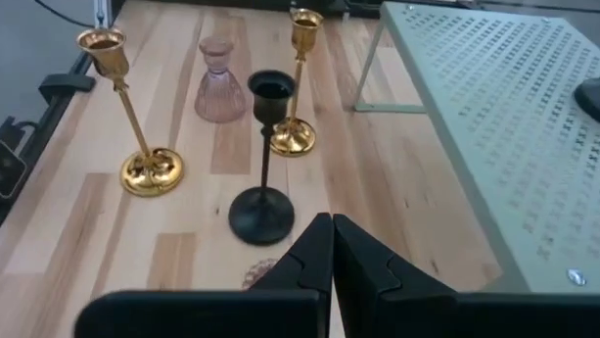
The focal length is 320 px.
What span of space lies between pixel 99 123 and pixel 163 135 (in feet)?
0.269

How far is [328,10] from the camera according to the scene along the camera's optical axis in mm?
633

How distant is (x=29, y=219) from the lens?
1.010 ft

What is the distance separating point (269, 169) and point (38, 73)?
1.159ft

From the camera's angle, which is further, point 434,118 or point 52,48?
point 52,48

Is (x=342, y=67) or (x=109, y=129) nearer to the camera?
(x=109, y=129)

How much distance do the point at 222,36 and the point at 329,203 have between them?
36.9 cm

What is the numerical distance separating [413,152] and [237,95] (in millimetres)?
249

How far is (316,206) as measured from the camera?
1.169 feet

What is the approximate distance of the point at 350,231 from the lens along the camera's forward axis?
0.087m

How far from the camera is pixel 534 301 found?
1.36 inches

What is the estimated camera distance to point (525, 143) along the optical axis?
9.01 inches

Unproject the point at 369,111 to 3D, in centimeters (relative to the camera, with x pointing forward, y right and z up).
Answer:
(47.1, 10.3, 8.5)

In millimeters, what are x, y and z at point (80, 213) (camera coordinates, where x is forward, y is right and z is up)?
(319, -220, -44)

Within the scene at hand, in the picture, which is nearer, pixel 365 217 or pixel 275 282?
pixel 275 282

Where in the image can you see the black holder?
(265,162)

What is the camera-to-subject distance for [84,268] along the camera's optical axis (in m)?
0.285

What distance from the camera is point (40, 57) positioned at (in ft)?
1.509
